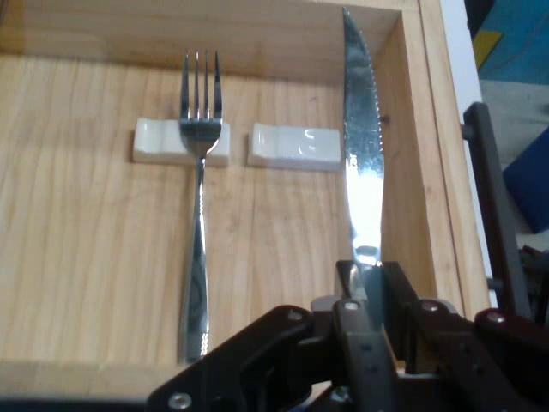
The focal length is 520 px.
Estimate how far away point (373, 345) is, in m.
0.114
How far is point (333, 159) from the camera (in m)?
0.413
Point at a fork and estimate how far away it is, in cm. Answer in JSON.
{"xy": [199, 132], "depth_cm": 39.8}
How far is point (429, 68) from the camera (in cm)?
37.3
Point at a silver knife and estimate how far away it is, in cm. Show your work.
Position in the image: (364, 162)
Edge pixels: (345, 153), (383, 152)
Size in the image = √((383 − 345)² + (153 − 152)²) = 38 px
Real size ≈ 1.4 cm
Distance from the camera = focal length × real size / size in the image = 520 × 1.4 / 38 = 19.2 cm
